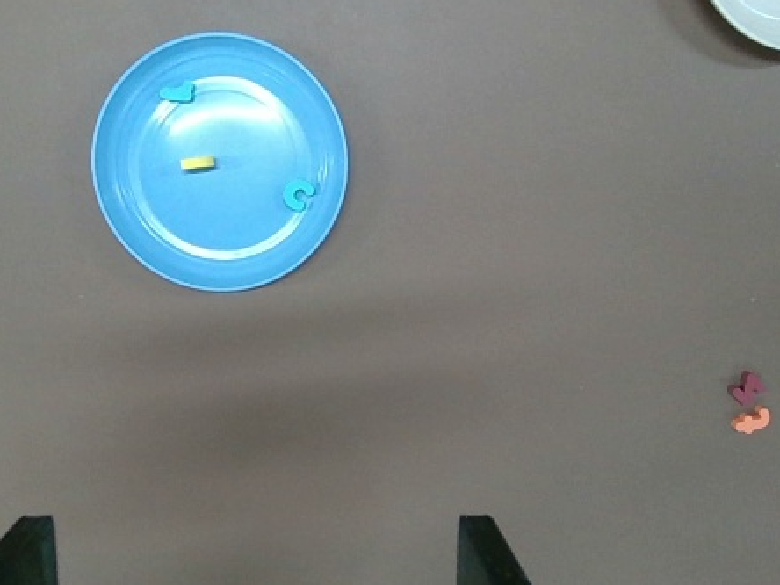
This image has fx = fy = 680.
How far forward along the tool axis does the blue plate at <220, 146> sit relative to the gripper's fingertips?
15.3 in or so.
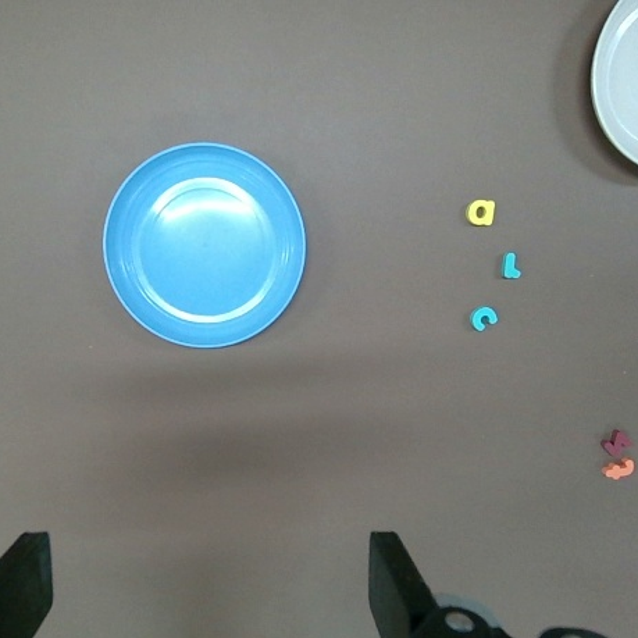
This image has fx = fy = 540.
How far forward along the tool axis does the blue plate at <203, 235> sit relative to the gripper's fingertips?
15.3 in or so.
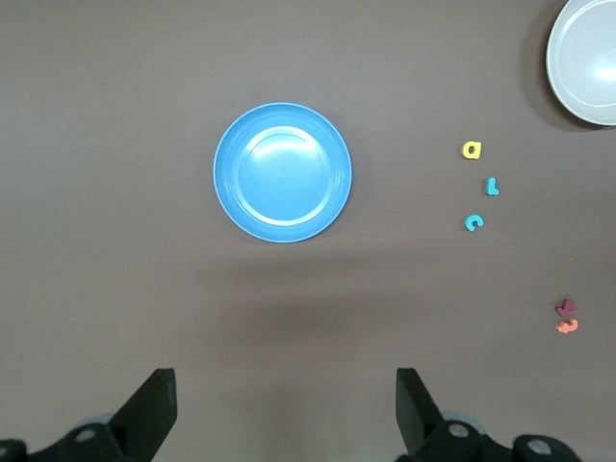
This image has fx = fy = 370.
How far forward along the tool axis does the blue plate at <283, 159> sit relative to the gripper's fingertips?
15.5 in or so.
